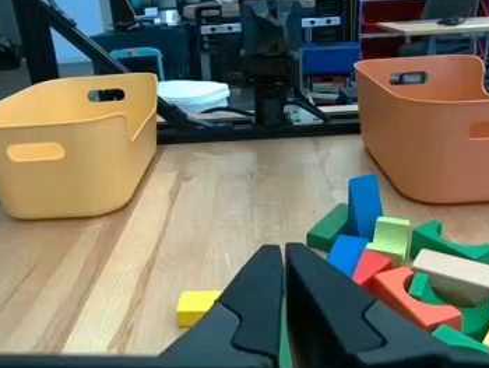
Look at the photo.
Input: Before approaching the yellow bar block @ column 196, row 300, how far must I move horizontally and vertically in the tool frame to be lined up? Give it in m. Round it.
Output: left: 0.04 m, down: 0.15 m
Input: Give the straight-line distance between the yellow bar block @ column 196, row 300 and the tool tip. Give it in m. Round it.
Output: 0.26 m
